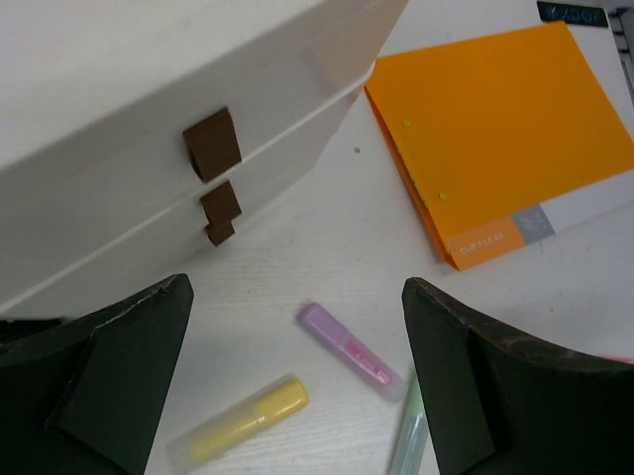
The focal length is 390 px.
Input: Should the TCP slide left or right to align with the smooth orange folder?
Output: right
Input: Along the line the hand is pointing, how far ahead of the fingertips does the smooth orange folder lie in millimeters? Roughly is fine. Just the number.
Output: 296
